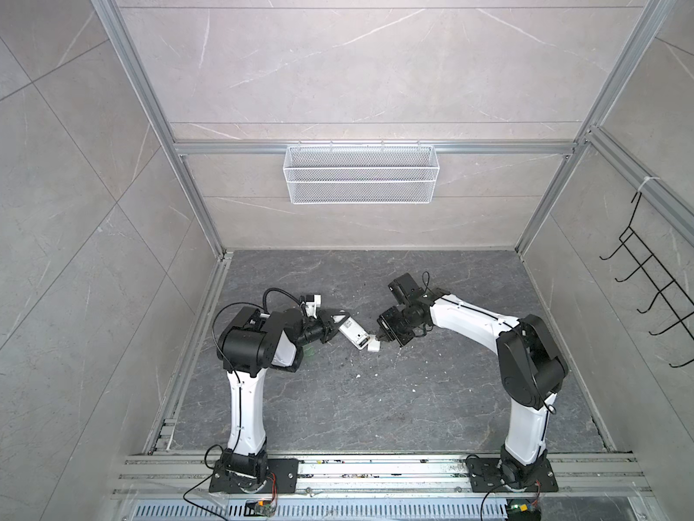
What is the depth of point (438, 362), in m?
0.94
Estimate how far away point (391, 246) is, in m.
1.26
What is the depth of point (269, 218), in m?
1.16
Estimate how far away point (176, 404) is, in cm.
88.0
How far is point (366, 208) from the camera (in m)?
1.12
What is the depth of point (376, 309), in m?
1.06
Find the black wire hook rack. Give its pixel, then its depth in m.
(655, 272), 0.730 m
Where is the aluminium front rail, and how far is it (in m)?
(584, 474), 0.766 m
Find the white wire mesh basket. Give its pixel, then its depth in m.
(309, 179), 0.955 m
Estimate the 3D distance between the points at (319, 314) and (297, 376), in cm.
19.0
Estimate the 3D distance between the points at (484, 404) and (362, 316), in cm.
43.4
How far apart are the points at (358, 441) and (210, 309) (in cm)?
65.1
